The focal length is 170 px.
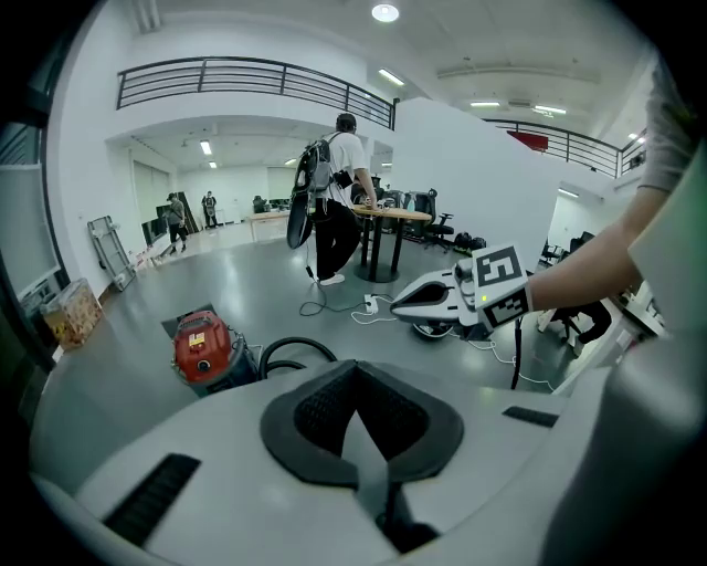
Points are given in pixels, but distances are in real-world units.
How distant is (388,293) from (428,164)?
3.62m

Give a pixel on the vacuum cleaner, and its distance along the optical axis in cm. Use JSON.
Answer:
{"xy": [202, 345], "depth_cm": 45.3}

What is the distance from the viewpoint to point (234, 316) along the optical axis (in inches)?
46.97

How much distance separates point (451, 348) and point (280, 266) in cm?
206.2

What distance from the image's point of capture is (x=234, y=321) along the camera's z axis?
1.15 m

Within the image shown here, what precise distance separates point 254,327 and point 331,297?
704mm

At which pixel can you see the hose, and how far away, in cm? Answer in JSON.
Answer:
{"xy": [301, 341], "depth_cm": 92.3}

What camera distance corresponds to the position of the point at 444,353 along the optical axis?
1.01 meters

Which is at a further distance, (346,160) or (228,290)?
(228,290)

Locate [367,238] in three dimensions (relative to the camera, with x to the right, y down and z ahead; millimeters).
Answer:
(180, -520, 2075)

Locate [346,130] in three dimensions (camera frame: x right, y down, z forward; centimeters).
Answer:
(-5.5, -120.5, 109.3)

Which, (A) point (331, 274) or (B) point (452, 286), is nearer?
(B) point (452, 286)

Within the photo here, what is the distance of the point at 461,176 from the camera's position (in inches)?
112.83

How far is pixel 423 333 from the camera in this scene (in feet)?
3.50

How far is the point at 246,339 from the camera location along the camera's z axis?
100.9cm

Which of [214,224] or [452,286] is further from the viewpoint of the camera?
[214,224]

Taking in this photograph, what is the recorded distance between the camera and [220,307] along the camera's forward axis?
4.157 ft

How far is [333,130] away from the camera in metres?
3.07

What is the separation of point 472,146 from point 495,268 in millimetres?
4255
